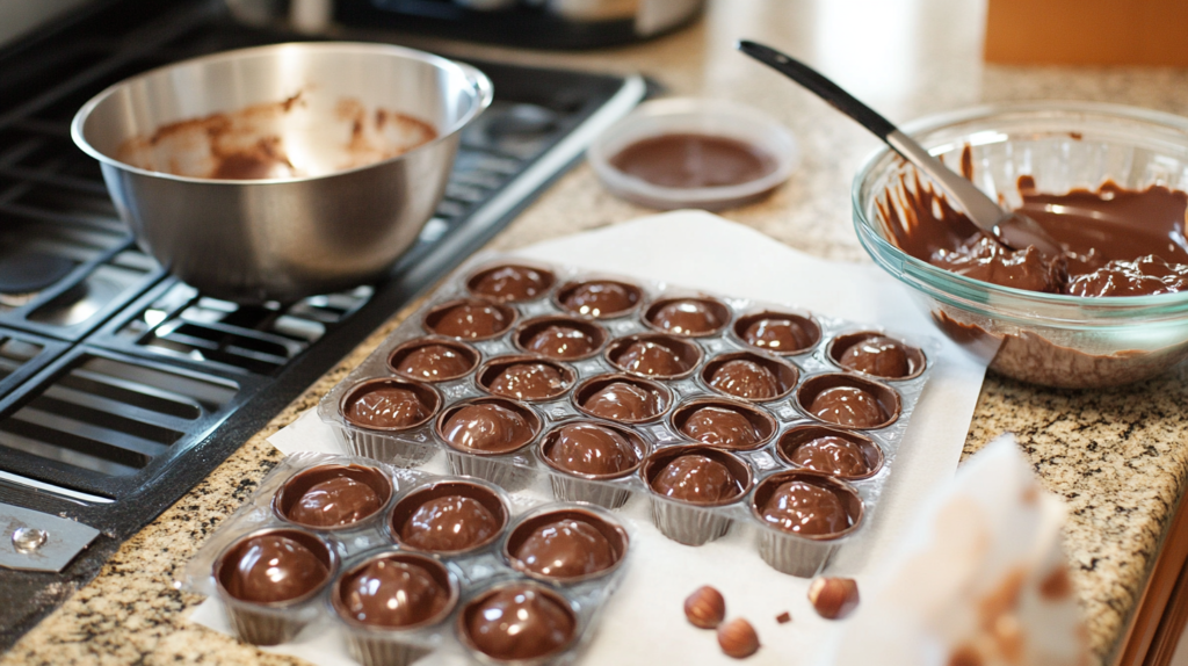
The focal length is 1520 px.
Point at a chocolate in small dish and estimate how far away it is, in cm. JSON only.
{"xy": [565, 545], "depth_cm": 57.9}
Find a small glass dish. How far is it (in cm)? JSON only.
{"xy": [705, 125], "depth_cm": 92.1}
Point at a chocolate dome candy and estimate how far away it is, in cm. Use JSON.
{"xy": [518, 622], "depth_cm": 54.9}
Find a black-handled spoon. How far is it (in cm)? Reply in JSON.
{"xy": [917, 154], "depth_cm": 72.3}
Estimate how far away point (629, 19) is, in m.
1.051
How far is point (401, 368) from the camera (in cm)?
68.3
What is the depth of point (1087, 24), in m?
0.991
